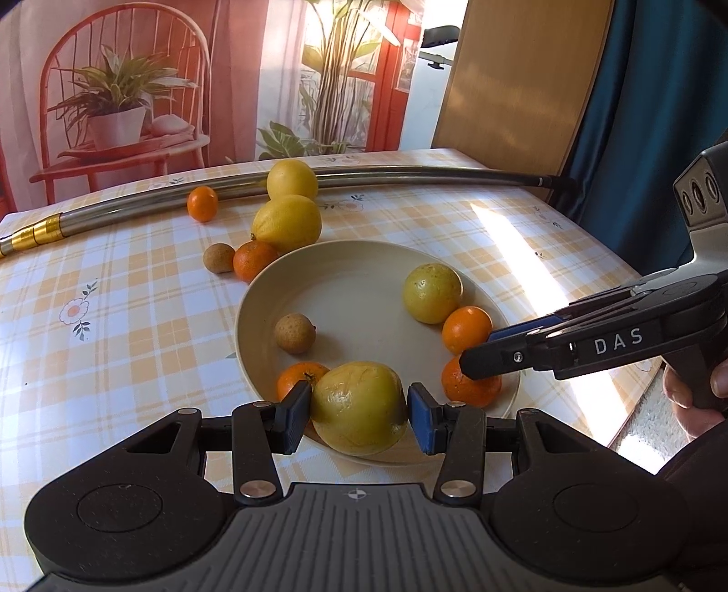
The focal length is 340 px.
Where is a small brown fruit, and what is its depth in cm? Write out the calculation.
Pixel: (294, 331)
Edges: (274, 333), (315, 333)
Size in the image = 315 − 274 = 41 px
True size ≈ 2.6 cm
Distance from the camera = focal length × true size / size in the image = 340 × 2.6 / 41 = 21.6 cm
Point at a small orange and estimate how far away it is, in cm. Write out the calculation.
Pixel: (468, 325)
Edges: (442, 339), (489, 316)
Size in the image = √((489 − 442)² + (339 − 316)²) = 52 px
True size ≈ 3.7 cm
Distance from the camera = focal length × true size / size in the image = 340 × 3.7 / 52 = 24.2 cm
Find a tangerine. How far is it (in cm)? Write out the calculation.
Pixel: (304, 370)
Edges: (276, 386), (327, 368)
Size in the image = √((327 − 276)² + (386 − 368)²) = 54 px
True size ≈ 3.1 cm
Distance from the camera = focal length × true size / size in the image = 340 × 3.1 / 54 = 19.5 cm
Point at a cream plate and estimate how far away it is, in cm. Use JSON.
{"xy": [345, 284], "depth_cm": 28.0}
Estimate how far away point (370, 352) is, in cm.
23.6
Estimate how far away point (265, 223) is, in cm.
27.1
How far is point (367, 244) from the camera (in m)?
0.293
